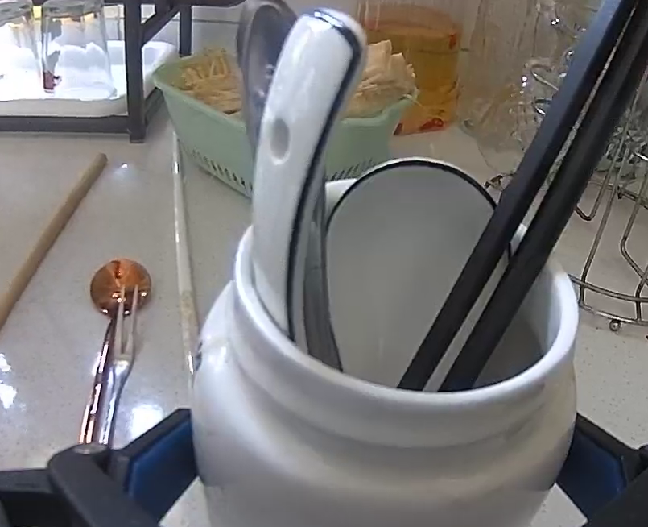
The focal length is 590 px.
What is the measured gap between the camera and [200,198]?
0.36 meters

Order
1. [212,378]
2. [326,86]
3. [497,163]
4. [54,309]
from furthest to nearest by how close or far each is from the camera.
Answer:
[497,163] → [54,309] → [212,378] → [326,86]

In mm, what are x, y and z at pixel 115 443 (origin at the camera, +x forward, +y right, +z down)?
(221, -84, 71)

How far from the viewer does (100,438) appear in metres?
0.22

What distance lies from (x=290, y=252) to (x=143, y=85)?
1.184 feet

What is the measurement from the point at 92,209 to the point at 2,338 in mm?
114

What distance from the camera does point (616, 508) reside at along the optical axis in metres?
0.07

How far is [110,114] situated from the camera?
0.42 m

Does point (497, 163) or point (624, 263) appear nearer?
point (624, 263)

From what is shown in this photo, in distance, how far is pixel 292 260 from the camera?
85 millimetres

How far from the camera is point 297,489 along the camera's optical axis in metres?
0.09

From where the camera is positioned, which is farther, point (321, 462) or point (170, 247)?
point (170, 247)

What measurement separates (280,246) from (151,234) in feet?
0.87

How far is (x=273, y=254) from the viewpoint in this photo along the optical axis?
0.280 ft

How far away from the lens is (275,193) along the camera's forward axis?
0.269 feet

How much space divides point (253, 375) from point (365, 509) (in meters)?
0.03

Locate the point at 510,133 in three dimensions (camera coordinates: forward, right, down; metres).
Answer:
(0.456, 0.149, -0.105)

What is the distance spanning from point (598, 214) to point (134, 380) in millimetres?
317

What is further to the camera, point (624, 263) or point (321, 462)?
point (624, 263)

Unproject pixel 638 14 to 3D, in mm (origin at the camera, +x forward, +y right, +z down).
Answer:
(77, 48, -39)

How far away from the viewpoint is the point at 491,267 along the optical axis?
0.10 meters

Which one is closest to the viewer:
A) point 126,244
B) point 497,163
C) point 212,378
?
point 212,378

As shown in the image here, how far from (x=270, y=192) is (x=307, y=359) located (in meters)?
0.02
